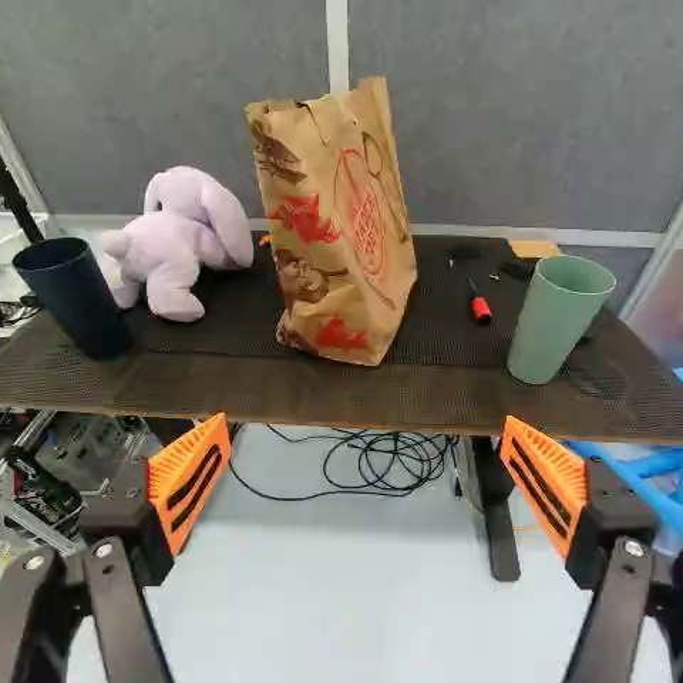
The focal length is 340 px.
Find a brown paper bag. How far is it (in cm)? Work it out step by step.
Position in the image: (349, 271)
Opposite edges: (319, 98), (354, 364)
Size in the image = √((354 - 319)² + (364 - 98)²) = 268 px
Actual size ≈ 34.0 cm
Depth = focal length × actual size / size in the image = 340 × 34.0 / 268 = 43.1 cm
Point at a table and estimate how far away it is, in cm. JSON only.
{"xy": [451, 327], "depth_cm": 60.3}
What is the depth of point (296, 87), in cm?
79.9
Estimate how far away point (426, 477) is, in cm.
108.4
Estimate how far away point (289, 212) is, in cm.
35.8
